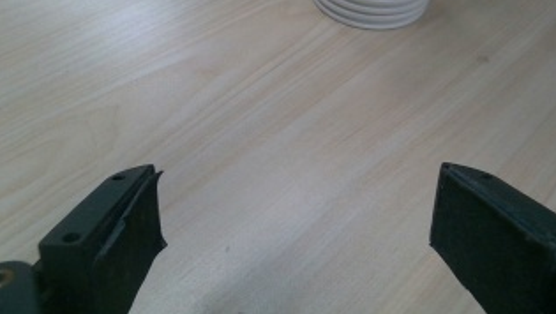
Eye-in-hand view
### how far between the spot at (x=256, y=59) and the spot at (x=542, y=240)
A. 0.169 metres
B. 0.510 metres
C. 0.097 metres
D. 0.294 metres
A

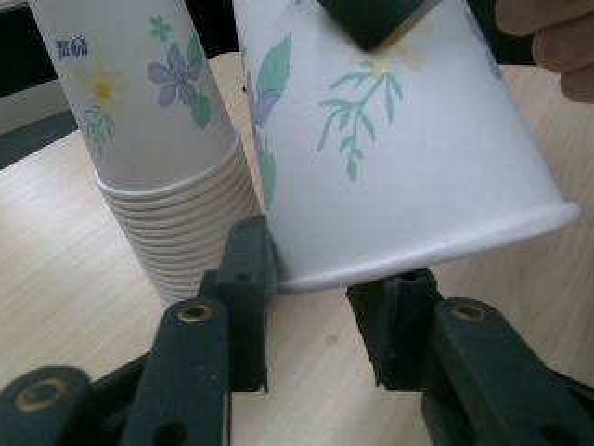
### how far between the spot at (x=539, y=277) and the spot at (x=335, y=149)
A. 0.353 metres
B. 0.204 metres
B

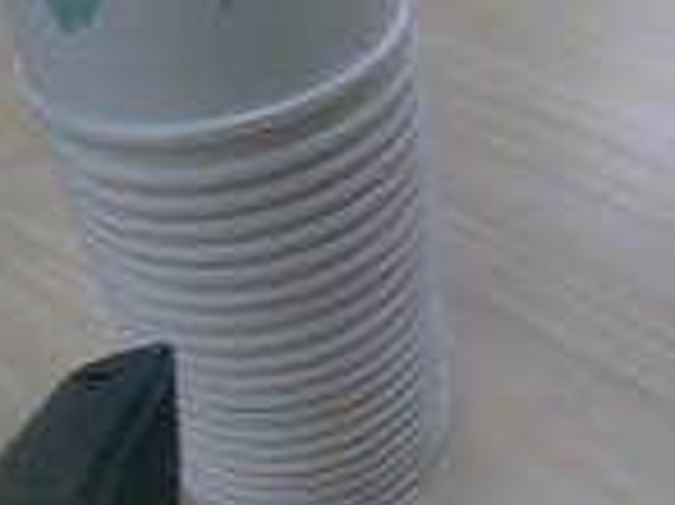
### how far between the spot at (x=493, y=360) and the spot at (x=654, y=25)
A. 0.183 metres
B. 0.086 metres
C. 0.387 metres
A

